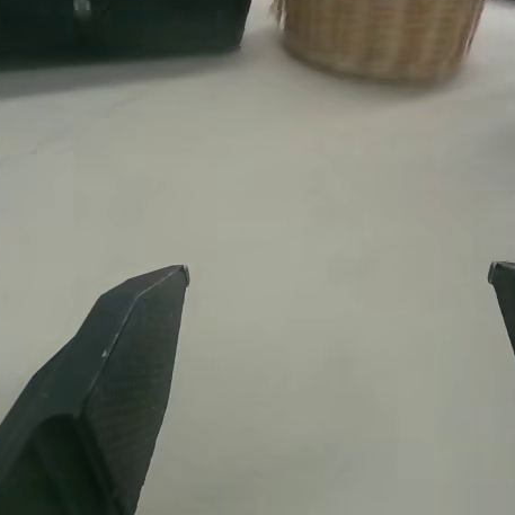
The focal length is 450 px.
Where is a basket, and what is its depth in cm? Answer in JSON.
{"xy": [385, 32], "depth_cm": 39.5}
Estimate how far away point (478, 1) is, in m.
0.391
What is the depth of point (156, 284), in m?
0.084
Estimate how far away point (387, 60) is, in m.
0.411
